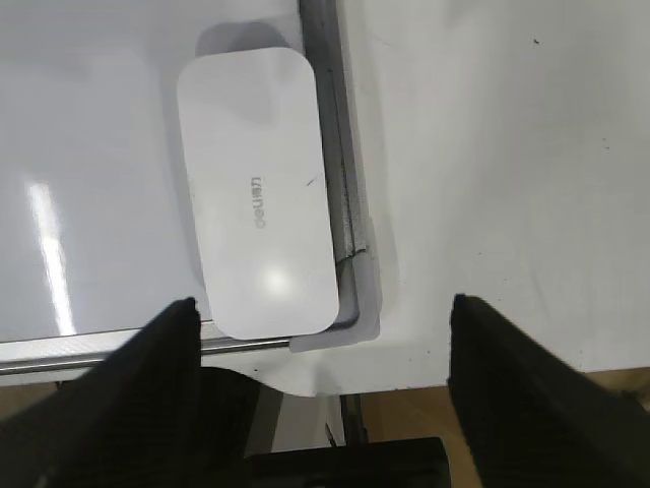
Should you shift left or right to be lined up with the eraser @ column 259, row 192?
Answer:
Left
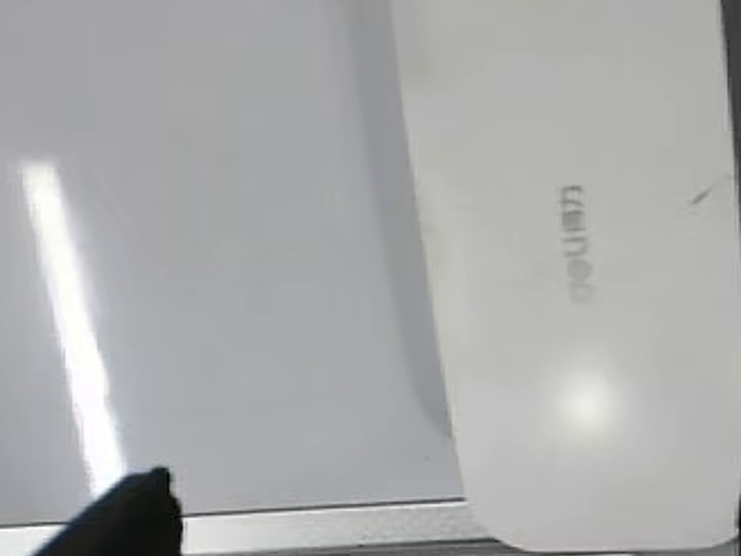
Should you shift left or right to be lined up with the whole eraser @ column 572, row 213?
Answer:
Right
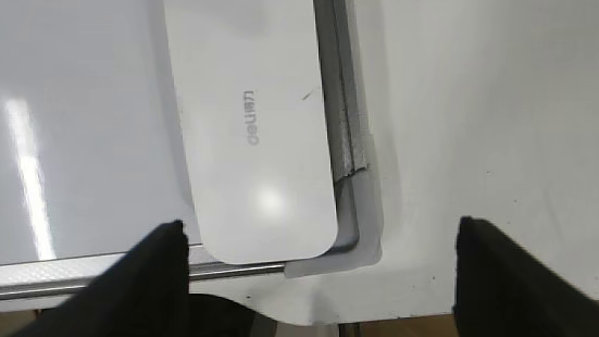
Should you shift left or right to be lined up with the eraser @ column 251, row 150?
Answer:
Left
